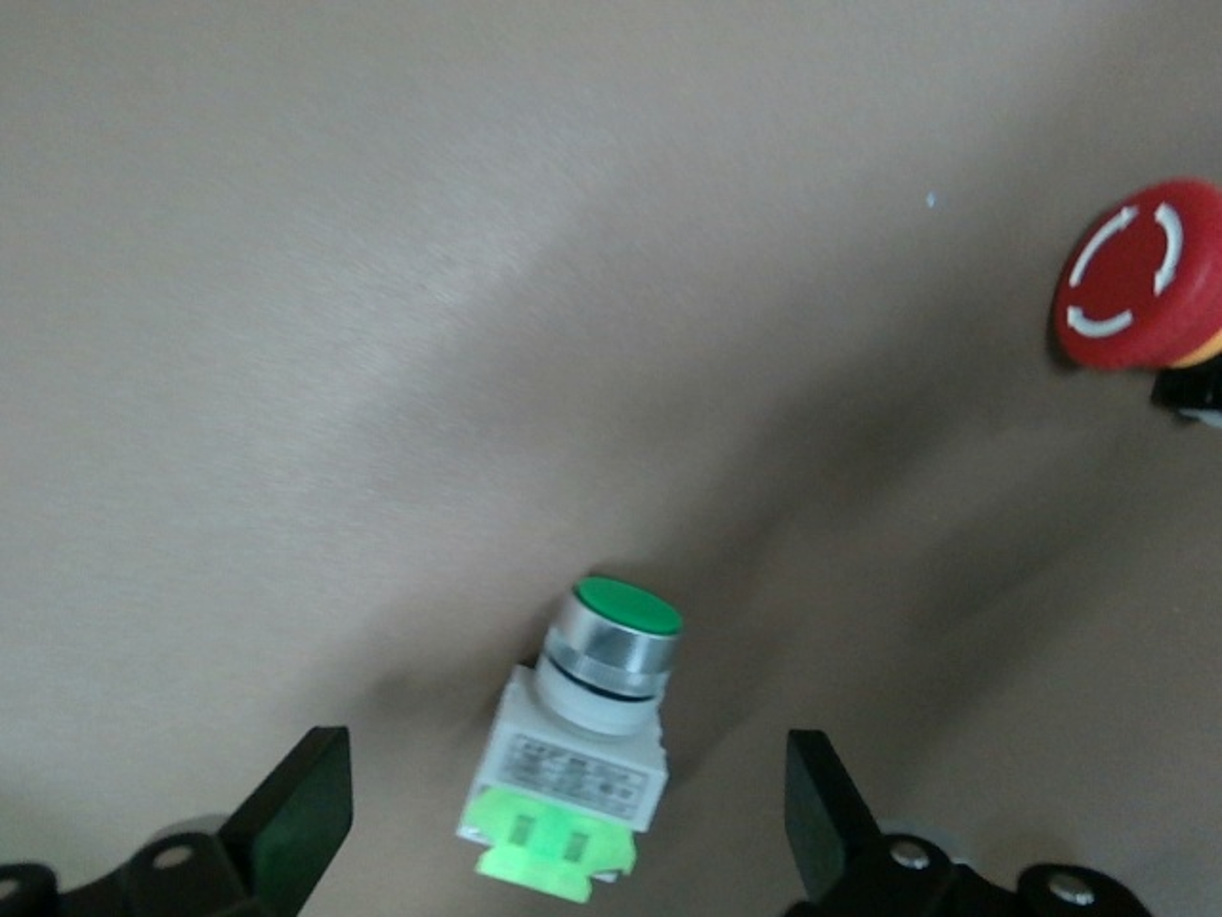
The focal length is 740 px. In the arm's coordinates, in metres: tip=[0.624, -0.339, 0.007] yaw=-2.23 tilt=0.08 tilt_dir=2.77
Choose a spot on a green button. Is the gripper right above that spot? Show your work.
Green button: at (579, 759)
Going straight down, the gripper lands at: (570, 746)
Offset right in the image ≈ 0.002 m
Offset up in the image ≈ 0.002 m
Image right, in the arm's axes = (cos(yaw), sin(yaw)) = (cos(-2.23), sin(-2.23)) = (-0.612, -0.790)
Image up, in the arm's axes = (-sin(yaw), cos(yaw)) = (0.790, -0.612)
Move = offset right * image right + offset up * image up = 0.002 * (-0.612, -0.790) + 0.002 * (0.790, -0.612) = (0.000, -0.003) m
Target = tip + move = (0.624, -0.339) + (0.000, -0.003) = (0.624, -0.342) m
Distance to move = sqrt(0.000^2 + (-0.003)^2) = 0.003 m
Lined up (within 0.02 m)? 0.003 < 0.02, so yes
